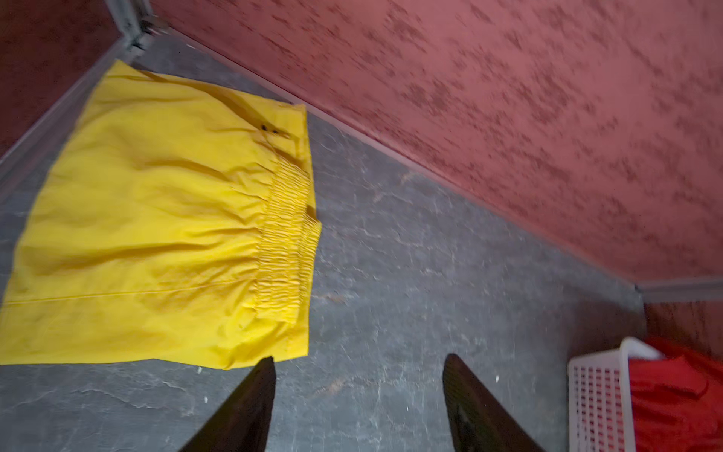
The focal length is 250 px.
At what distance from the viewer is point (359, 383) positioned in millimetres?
332

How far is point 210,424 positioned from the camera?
0.06 meters

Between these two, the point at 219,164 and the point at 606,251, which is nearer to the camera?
the point at 219,164

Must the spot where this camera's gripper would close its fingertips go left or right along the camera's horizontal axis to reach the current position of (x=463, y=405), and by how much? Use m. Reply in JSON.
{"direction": "right", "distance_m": 0.032}

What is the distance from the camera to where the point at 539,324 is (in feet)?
1.57

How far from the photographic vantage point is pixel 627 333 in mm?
567

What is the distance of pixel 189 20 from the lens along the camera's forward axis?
380 mm

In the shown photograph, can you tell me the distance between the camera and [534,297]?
1.618ft

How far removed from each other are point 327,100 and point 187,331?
369 mm

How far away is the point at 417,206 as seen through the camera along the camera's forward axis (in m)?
0.45

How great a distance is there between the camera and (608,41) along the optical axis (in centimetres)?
25.8

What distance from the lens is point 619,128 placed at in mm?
331

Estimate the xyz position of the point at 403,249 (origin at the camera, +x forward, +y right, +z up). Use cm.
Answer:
(41.5, 7.3, -3.9)

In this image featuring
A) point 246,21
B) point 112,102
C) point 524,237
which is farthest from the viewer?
point 524,237

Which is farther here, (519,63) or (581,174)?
(581,174)

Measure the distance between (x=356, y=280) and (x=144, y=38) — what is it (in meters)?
0.46

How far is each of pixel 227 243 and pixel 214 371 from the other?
0.13 metres

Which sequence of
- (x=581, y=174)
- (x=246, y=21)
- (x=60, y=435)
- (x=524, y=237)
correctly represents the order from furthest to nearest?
(x=524, y=237) → (x=581, y=174) → (x=246, y=21) → (x=60, y=435)

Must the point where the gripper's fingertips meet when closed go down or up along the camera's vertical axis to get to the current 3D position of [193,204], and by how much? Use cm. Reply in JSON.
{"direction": "up", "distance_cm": 7.1}

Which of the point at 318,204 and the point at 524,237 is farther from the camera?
the point at 524,237

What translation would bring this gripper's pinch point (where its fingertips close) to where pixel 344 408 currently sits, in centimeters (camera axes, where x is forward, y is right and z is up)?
(22.4, -1.8, -16.5)

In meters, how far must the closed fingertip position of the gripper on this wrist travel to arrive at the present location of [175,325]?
0.24

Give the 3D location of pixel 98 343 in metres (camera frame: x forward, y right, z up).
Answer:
(0.229, -0.236, -0.101)

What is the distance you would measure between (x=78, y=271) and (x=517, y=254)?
2.096ft

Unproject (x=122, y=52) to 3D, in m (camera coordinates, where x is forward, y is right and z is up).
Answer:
(0.381, -0.357, 0.241)

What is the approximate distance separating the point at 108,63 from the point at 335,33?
0.34 m

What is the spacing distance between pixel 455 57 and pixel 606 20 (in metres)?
0.14
